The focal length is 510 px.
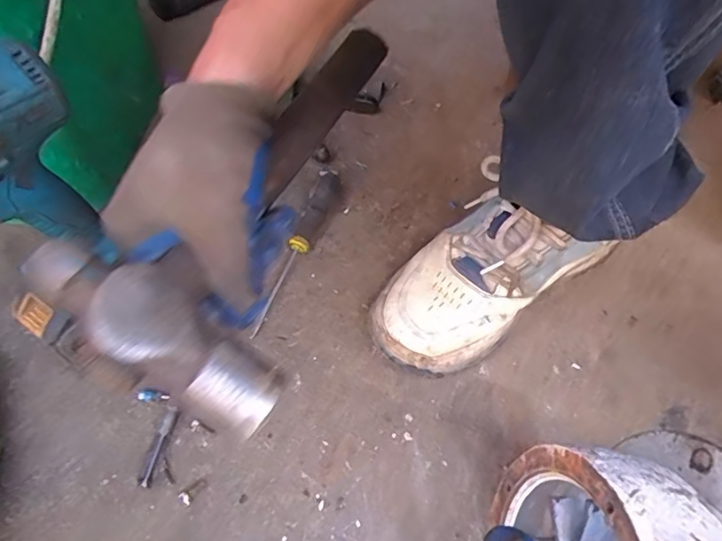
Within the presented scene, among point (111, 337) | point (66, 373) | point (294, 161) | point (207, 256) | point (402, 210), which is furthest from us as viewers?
point (402, 210)

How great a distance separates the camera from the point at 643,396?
0.43 metres

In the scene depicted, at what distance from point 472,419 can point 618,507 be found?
0.615 ft

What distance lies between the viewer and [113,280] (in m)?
0.23

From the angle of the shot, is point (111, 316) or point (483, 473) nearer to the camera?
point (111, 316)

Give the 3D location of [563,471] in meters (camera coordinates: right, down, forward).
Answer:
(0.108, 0.107, 0.275)

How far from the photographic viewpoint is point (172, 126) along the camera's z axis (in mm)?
253

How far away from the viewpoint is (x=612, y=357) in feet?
1.48

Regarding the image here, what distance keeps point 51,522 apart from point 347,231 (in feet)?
1.15

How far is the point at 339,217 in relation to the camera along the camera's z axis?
53.9 centimetres

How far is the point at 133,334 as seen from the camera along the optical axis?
0.748ft

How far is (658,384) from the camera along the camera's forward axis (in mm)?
434

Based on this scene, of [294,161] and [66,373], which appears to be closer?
[294,161]

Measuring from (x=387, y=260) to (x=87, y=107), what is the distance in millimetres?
326

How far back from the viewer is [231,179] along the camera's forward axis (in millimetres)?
252

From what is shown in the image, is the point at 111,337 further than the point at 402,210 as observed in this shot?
No

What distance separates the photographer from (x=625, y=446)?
1.089 feet

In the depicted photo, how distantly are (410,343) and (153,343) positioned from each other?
224mm

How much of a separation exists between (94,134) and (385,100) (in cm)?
33.2

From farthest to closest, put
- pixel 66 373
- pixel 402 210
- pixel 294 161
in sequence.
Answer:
pixel 402 210 → pixel 66 373 → pixel 294 161

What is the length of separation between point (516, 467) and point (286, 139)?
0.25m

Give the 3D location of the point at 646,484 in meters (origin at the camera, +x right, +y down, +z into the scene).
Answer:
(0.138, 0.103, 0.248)

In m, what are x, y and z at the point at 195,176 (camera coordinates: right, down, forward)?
(-0.079, -0.045, 0.246)
